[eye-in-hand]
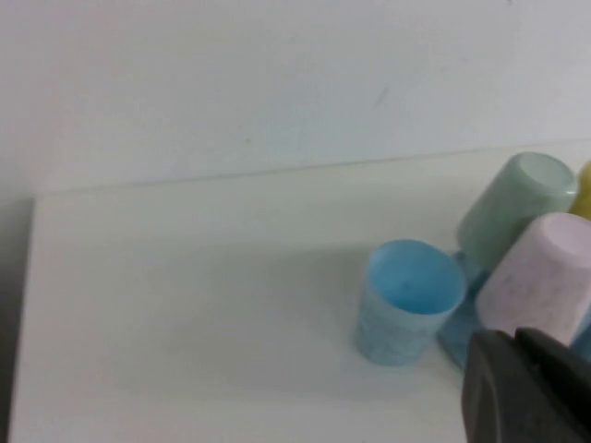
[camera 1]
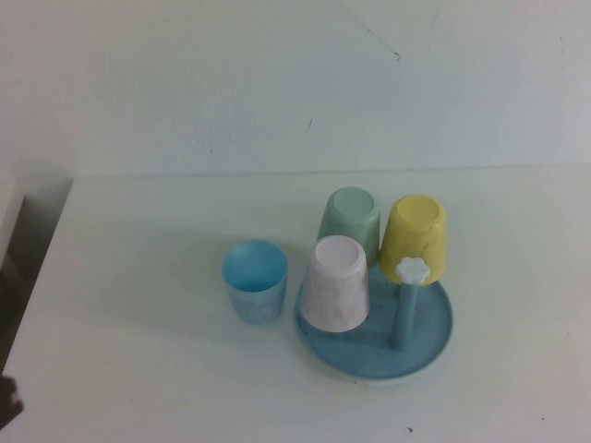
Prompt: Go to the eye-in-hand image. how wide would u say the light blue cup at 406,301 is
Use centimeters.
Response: 6.9

